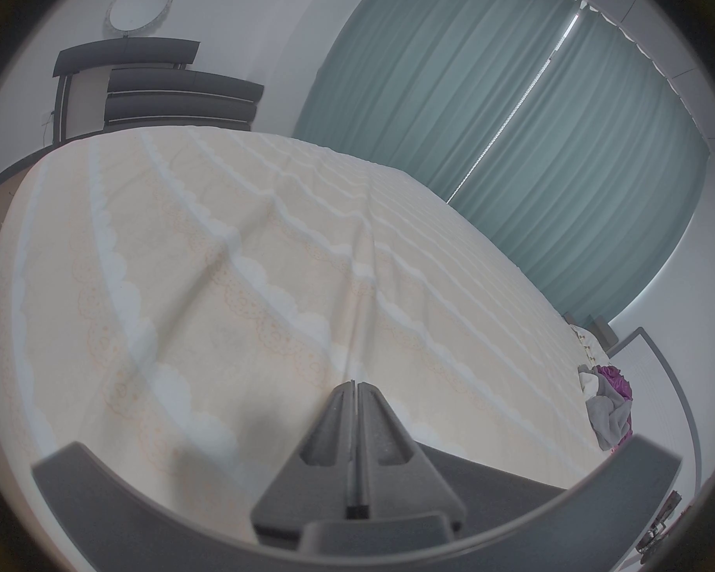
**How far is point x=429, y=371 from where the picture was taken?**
14.3 centimeters.

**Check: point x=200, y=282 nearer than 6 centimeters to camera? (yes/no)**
No.

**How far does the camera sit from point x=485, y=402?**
14.7 centimeters.

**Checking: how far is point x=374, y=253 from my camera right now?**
21.3 centimeters.

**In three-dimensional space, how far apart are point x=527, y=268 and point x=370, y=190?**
143.8 centimeters.

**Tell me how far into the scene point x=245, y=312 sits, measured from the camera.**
10.6 centimeters.

